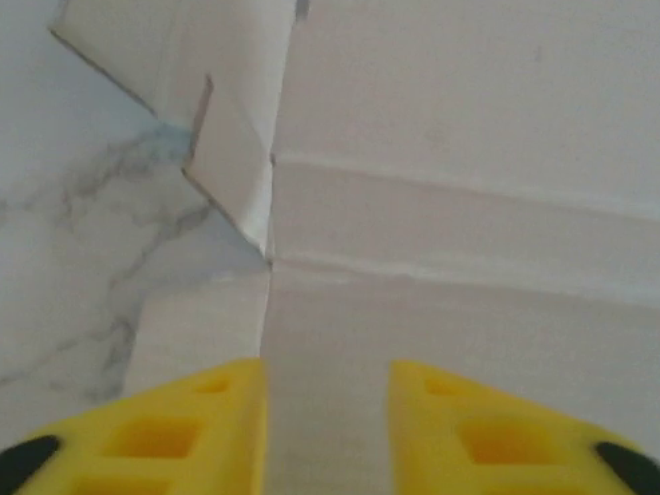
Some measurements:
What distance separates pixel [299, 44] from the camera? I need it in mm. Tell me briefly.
Approximately 143 mm.

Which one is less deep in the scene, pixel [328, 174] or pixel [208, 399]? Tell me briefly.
Pixel [208, 399] is closer.

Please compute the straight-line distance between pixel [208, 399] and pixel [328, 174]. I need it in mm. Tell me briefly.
~70 mm

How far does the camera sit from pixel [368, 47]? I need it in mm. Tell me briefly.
Roughly 147 mm from the viewpoint.

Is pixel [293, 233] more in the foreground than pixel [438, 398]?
no

